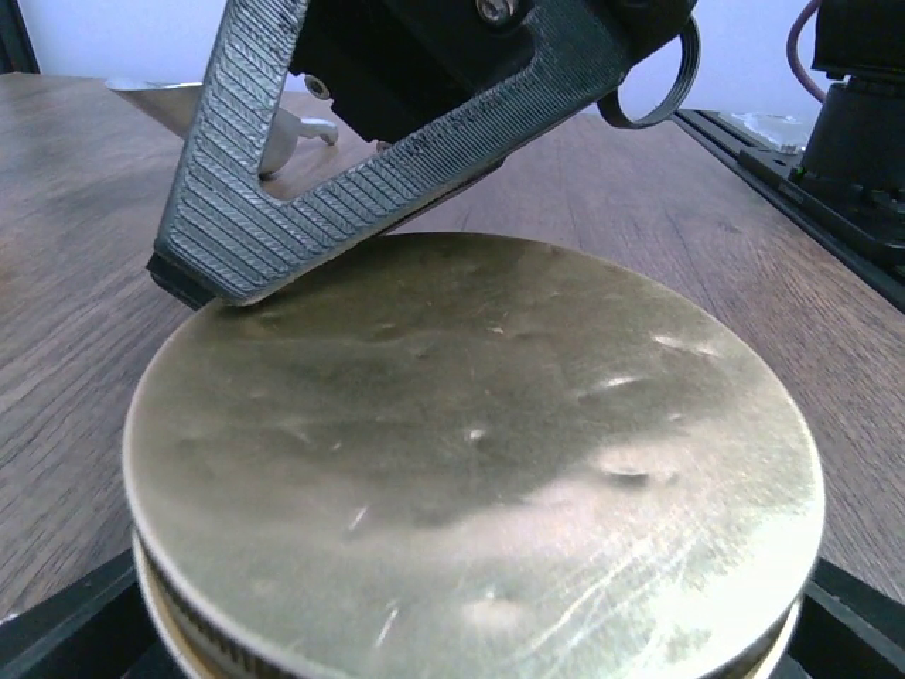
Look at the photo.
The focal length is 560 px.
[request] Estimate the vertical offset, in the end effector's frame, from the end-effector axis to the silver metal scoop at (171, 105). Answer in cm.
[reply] The gripper should go 6.5 centimeters up.
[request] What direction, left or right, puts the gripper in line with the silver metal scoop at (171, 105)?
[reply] Left!
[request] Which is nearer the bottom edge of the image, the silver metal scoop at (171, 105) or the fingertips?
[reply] The fingertips are closer to the bottom edge than the silver metal scoop at (171, 105).
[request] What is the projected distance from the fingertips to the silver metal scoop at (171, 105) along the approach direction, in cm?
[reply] I'd say 22.1 centimeters.
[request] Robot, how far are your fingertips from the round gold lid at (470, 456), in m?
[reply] roughly 0.036 meters
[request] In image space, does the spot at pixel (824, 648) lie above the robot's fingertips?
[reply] No.
